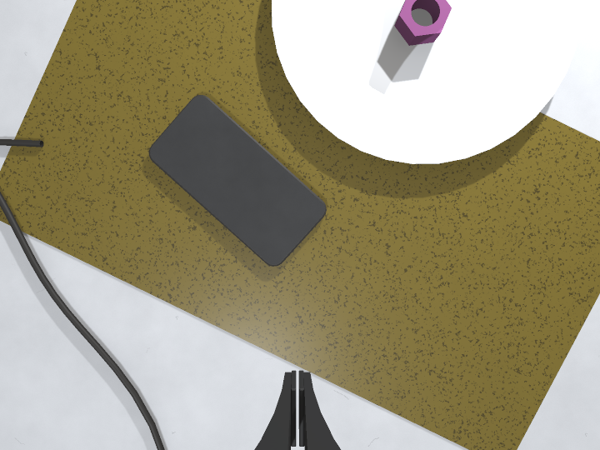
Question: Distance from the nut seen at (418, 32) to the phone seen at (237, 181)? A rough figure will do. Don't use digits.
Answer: twenty centimetres

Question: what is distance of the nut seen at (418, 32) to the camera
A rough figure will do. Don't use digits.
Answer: thirty-four centimetres

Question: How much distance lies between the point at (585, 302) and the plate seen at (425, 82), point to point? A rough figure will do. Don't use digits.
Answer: twenty-five centimetres

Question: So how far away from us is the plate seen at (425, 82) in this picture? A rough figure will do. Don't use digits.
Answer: thirty-six centimetres

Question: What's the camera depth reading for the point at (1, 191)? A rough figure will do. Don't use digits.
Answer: thirty-eight centimetres

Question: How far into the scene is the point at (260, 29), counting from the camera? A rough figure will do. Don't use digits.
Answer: thirty-seven centimetres

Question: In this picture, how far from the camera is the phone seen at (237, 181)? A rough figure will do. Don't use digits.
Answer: thirty-seven centimetres

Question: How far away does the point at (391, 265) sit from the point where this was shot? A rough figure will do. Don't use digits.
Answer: thirty-eight centimetres

